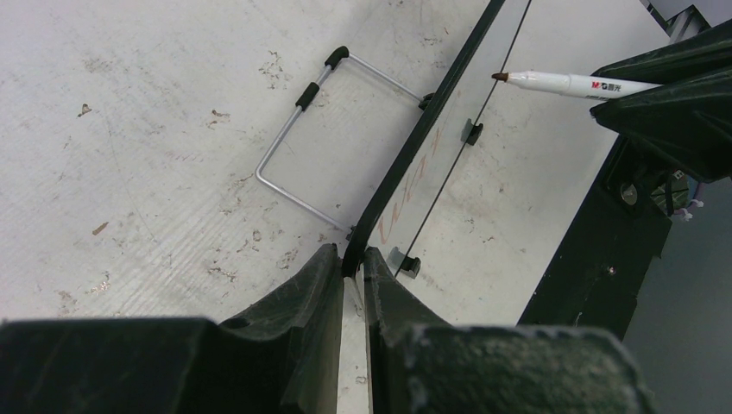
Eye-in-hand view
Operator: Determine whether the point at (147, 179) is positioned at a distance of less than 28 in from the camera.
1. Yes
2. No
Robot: 1
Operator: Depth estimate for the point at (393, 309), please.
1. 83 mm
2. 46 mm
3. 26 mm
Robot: 1
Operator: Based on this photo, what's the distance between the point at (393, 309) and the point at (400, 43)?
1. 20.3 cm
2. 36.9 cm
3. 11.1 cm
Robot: 2
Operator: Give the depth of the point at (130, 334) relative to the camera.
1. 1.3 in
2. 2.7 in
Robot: 1
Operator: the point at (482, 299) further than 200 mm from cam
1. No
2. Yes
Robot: 2
